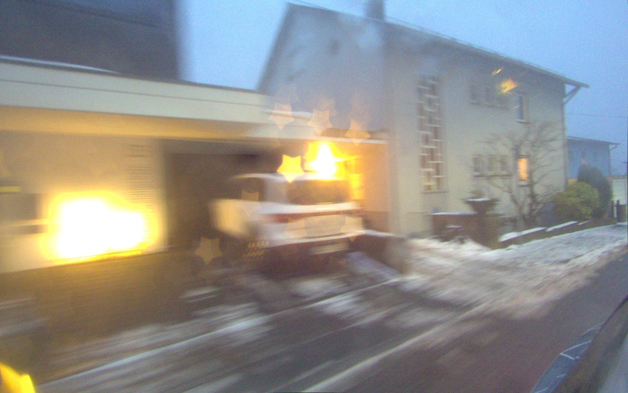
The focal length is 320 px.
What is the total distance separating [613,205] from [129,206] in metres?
19.3

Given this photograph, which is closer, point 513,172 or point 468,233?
point 468,233

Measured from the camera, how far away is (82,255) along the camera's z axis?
240 inches

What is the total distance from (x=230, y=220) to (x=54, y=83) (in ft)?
12.0

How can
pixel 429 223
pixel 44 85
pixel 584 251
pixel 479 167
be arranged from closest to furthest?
pixel 44 85 → pixel 584 251 → pixel 429 223 → pixel 479 167

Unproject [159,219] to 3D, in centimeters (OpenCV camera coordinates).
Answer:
(-331, 57, 715)

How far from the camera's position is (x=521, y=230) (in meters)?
10.6

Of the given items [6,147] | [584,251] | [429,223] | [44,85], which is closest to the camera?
[44,85]

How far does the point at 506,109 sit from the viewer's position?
13.7 m

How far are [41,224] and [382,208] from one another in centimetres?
863

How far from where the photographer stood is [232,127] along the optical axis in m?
6.27

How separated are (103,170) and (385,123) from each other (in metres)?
7.75

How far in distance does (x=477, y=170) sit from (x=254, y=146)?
29.4ft

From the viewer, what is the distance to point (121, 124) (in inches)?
219

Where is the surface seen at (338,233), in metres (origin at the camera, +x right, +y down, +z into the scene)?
(0.47, 0.64, 5.35)

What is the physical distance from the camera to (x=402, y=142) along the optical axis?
10517 millimetres

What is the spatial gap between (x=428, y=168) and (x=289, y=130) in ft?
19.3

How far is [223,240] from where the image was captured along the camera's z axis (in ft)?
25.9

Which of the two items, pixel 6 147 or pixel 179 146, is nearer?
pixel 6 147

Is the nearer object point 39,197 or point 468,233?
point 39,197

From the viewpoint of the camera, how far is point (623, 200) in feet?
53.6

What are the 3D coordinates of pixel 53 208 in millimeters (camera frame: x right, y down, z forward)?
(-4667, 274, 5912)

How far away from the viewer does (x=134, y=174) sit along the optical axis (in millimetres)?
6605
